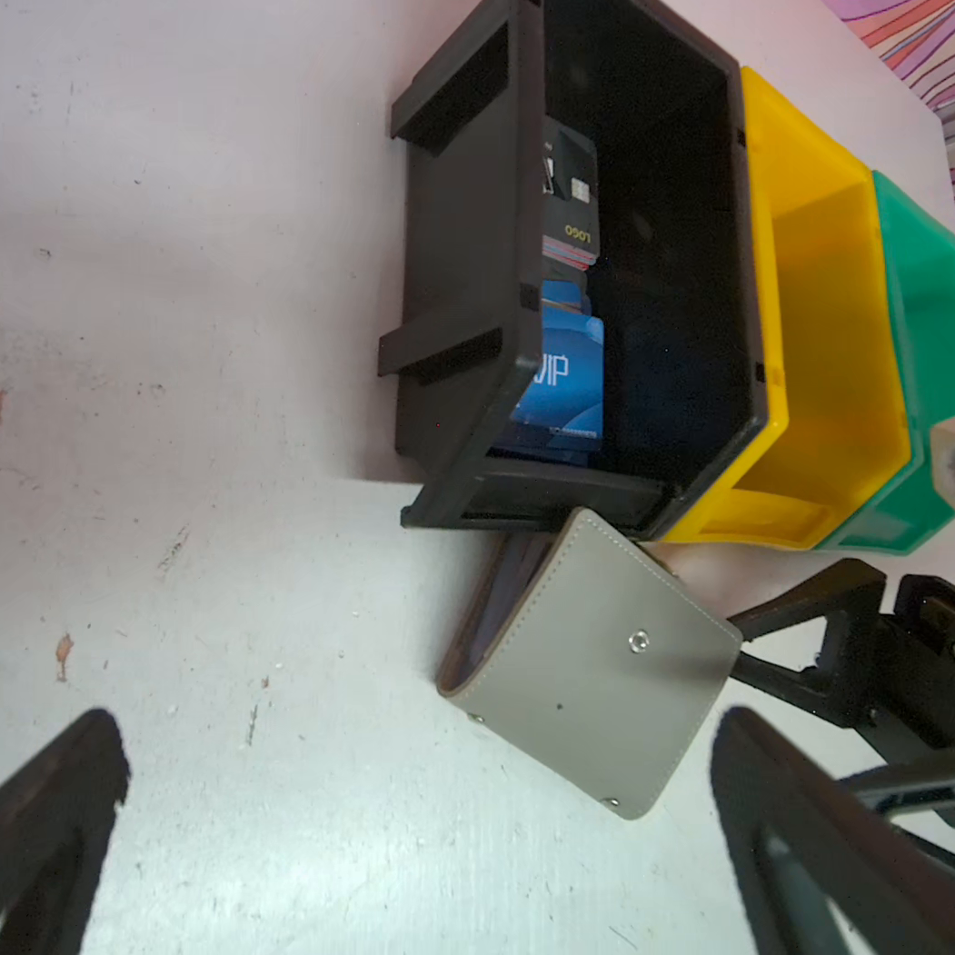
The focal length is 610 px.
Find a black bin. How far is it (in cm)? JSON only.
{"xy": [571, 48], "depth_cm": 23.2}
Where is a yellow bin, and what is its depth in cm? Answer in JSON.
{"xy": [825, 452], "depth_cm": 30.4}
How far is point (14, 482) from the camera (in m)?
0.158
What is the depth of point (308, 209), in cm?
21.7
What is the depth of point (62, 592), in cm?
15.9
